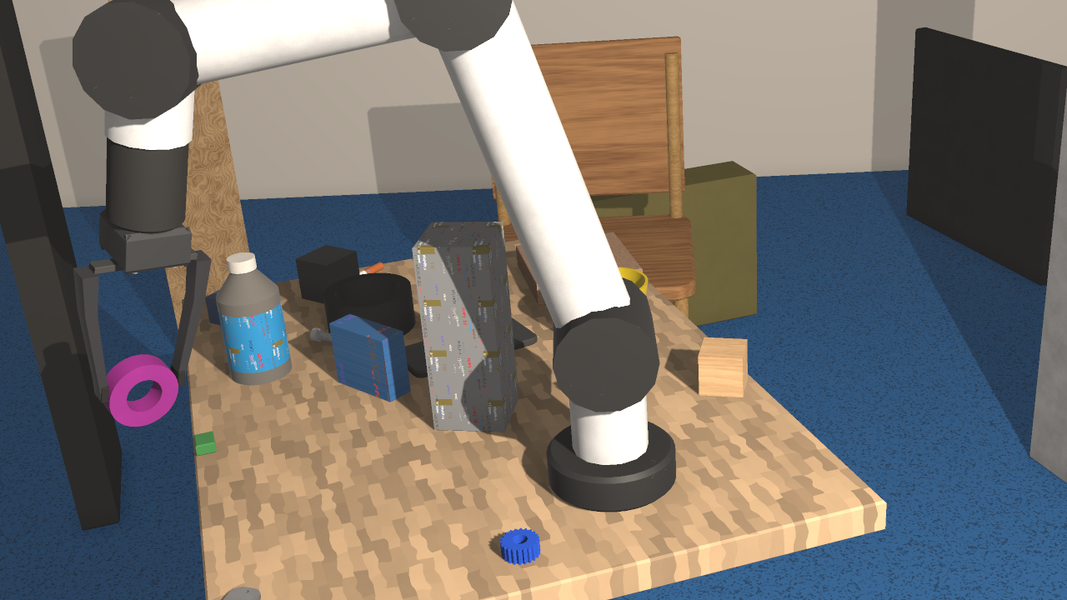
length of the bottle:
14cm
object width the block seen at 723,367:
5cm
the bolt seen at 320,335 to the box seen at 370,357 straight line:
17cm
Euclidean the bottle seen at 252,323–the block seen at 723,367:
50cm
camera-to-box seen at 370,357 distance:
125cm
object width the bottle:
6cm
